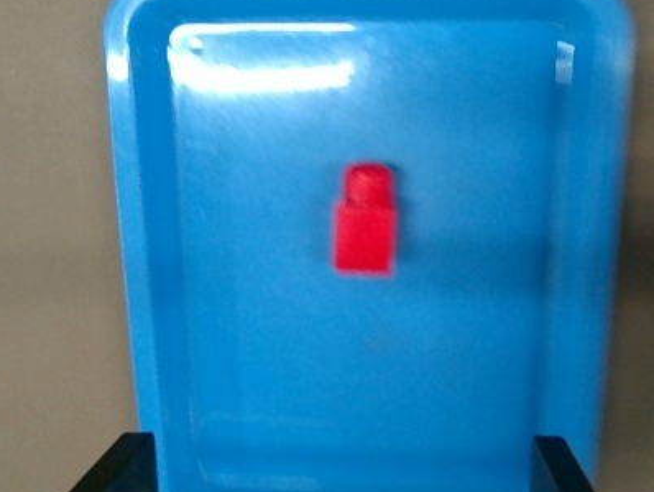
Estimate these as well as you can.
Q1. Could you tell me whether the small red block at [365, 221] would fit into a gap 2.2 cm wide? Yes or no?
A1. No

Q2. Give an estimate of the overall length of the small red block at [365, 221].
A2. ~6.2 cm

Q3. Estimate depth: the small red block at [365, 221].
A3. ~33.3 cm

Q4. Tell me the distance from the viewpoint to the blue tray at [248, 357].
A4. ~39.0 cm

